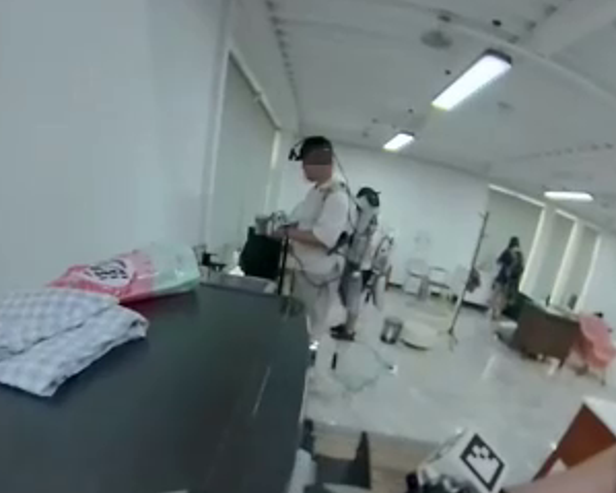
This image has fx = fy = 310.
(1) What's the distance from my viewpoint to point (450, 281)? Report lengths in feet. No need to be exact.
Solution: About 17 ft
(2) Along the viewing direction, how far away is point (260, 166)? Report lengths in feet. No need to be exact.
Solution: About 14 ft
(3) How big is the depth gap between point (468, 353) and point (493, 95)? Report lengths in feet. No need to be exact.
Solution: About 2 ft
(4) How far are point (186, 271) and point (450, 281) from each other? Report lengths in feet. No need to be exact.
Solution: About 17 ft
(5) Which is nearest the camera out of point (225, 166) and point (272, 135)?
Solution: Point (225, 166)
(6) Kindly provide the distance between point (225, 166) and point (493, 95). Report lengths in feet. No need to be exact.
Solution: About 9 ft
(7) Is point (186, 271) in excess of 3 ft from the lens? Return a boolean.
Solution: False
